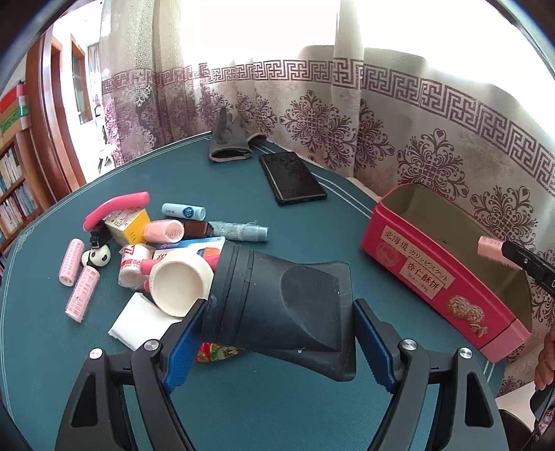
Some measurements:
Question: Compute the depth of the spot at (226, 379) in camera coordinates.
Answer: 15.1 cm

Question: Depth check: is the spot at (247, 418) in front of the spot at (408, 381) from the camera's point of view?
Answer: no

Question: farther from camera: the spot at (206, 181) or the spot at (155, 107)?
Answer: the spot at (155, 107)

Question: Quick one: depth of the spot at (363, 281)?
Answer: 22.1 cm

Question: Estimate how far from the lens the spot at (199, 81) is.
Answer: 45.5 cm

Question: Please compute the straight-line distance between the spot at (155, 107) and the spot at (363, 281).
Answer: 66.9 cm

